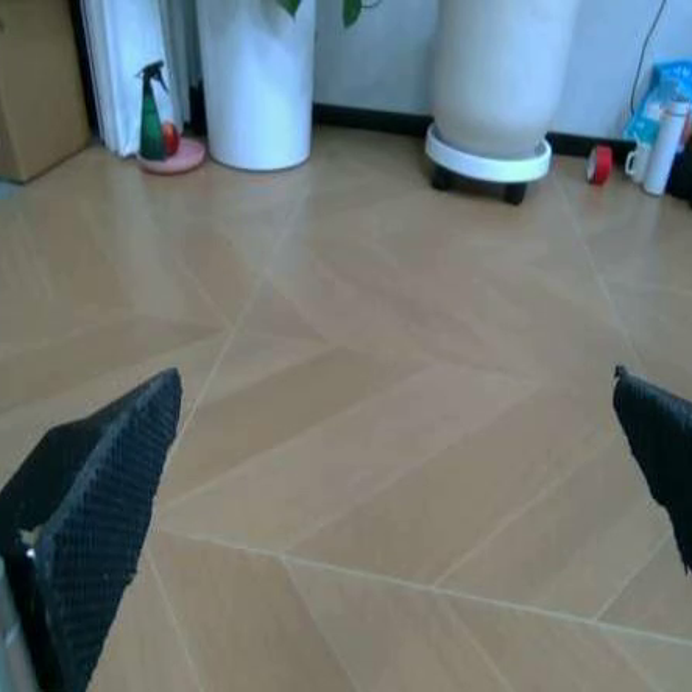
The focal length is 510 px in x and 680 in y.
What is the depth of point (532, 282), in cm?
122.0
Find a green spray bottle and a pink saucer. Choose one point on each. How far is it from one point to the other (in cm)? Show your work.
Green spray bottle: at (151, 139), depth ≈ 157.4 cm
Pink saucer: at (189, 155), depth ≈ 166.1 cm
Offset across the image ≈ 9.2 cm
Depth offset = 166.1 − 157.4 = 8.7 cm
Straight-line distance = √(offset across the image² + depth offset²) = √(9.2² + 8.7²) = 12.7 cm
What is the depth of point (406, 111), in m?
2.002
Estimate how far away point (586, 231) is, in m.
1.438
